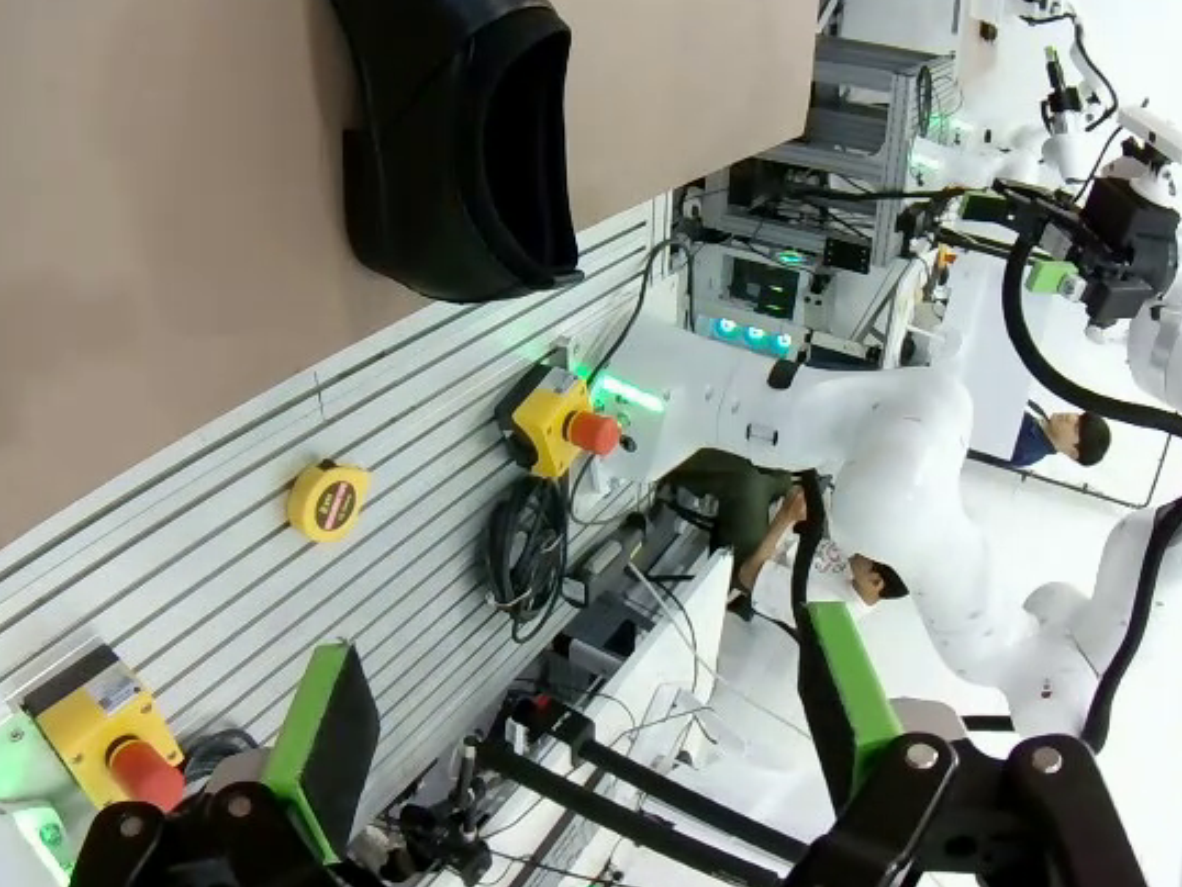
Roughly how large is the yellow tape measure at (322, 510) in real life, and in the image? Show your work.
Real size ≈ 5.5 cm
Edges: (313, 538), (337, 467)
Size in pixels = √((337 − 313)² + (538 − 467)²) = 75 px
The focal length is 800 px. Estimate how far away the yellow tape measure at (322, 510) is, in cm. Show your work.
Distance = focal length × real size ÷ size in pixels = 800 × 5.5 ÷ 75 = 58.7 cm
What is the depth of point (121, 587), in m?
0.45
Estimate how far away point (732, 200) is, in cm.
255.7
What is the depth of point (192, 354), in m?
0.30
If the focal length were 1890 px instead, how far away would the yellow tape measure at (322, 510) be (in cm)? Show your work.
Distance = focal length × real size ÷ size in pixels = 1890 × 5.5 ÷ 75 = 138.6 cm
